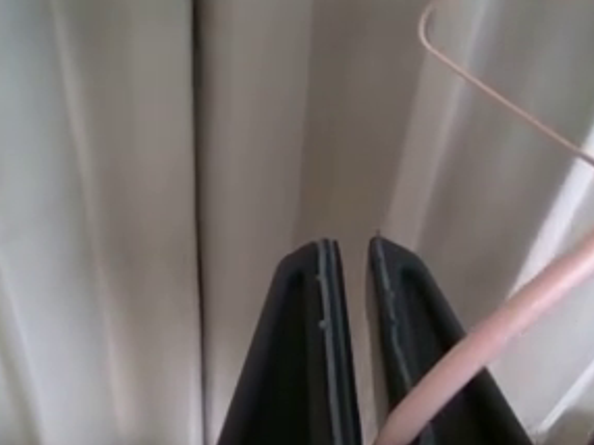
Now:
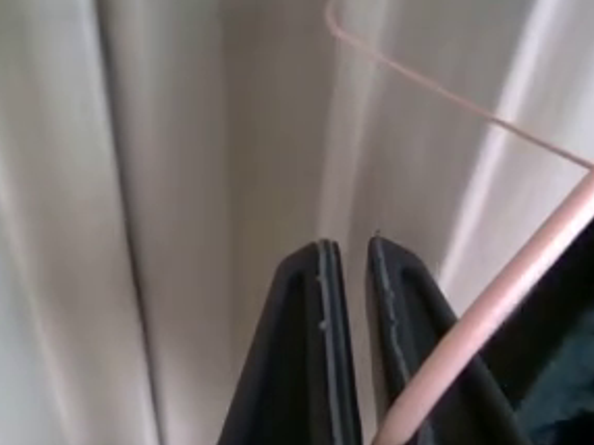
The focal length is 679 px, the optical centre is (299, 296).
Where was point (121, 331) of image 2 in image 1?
[179, 311]
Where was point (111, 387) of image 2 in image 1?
[163, 363]
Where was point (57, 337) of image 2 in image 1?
[118, 308]
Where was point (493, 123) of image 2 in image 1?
[580, 158]
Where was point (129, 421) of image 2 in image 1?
[176, 398]
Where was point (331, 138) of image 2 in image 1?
[408, 148]
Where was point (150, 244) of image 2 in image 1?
[217, 231]
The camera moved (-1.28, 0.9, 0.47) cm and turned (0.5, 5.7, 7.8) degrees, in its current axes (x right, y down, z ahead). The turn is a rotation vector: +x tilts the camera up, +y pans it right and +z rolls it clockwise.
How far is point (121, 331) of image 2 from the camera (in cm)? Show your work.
In image 1: (179, 311)
Lens distortion: small
Corrected for the turn = (179, 311) rotated by (-0.5, -5.7, -7.8) degrees = (112, 339)
Shift in x = 112 - 121 = -9 px, too small to triangulate
Depth ≈ 81.8 cm
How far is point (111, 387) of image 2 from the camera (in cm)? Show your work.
In image 1: (163, 363)
Lens distortion: small
Corrected for the turn = (163, 363) rotated by (-0.5, -5.7, -7.8) degrees = (102, 394)
Shift in x = 102 - 111 = -9 px, too small to triangulate
Depth ≈ 90.7 cm
